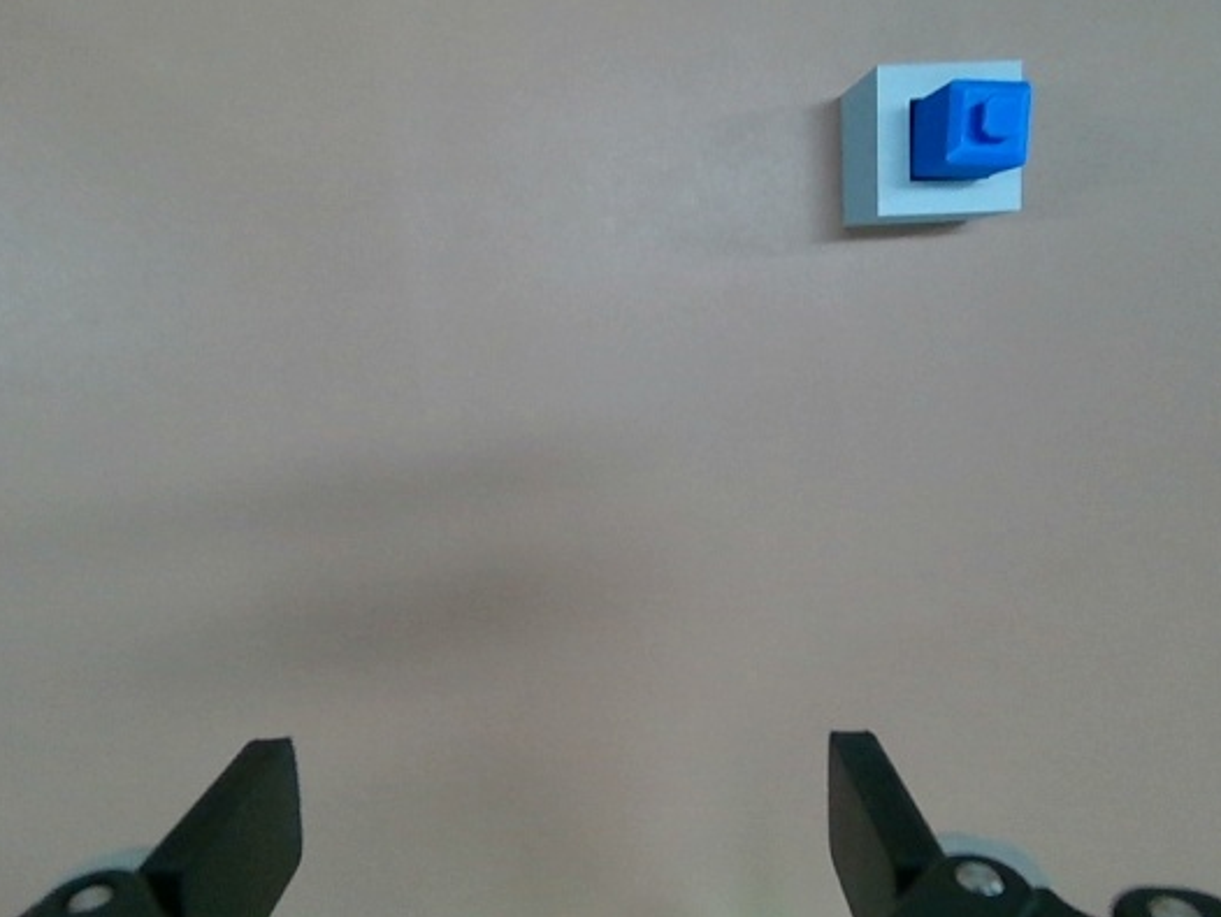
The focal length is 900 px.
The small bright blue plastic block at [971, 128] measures 6.6 cm across.
